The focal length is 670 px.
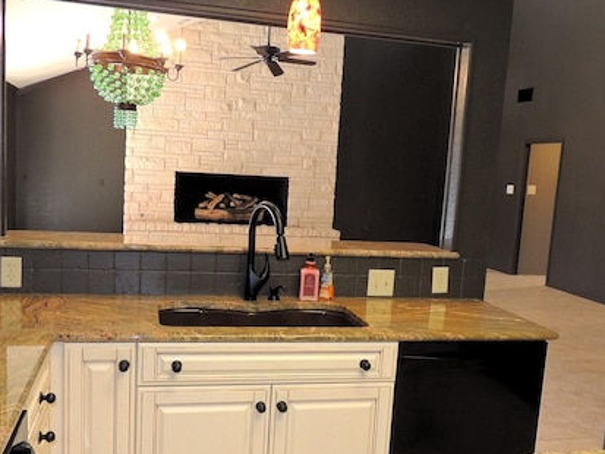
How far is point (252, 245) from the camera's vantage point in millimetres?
2590

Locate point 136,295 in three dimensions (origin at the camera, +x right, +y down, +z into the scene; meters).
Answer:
(-0.64, 0.26, 2.60)

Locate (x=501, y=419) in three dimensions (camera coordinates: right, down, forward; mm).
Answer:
(723, 699, 2413)

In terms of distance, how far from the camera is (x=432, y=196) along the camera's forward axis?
20.8 ft

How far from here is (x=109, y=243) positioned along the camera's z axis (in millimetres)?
2614

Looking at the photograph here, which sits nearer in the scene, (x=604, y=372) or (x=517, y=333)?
(x=517, y=333)

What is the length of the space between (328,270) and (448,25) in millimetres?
1137

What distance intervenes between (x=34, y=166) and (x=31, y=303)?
5.77m

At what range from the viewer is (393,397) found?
2.29 meters

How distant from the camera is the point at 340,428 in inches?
88.9

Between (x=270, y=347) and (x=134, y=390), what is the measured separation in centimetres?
45

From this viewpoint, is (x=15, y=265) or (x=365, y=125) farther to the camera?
(x=365, y=125)

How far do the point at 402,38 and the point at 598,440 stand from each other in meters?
2.40

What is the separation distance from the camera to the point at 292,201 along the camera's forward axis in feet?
20.2

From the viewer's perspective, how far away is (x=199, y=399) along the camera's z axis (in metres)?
2.13

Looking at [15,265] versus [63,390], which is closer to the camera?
[63,390]

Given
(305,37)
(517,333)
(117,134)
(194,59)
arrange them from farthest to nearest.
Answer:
1. (117,134)
2. (194,59)
3. (517,333)
4. (305,37)

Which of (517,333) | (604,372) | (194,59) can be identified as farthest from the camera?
(194,59)

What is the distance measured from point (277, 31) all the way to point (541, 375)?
4221 millimetres

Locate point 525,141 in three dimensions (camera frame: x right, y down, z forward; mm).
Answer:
(3017, -1156, 9211)

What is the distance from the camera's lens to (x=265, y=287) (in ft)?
9.02

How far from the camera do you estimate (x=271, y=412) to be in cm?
219

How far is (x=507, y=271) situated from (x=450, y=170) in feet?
23.0
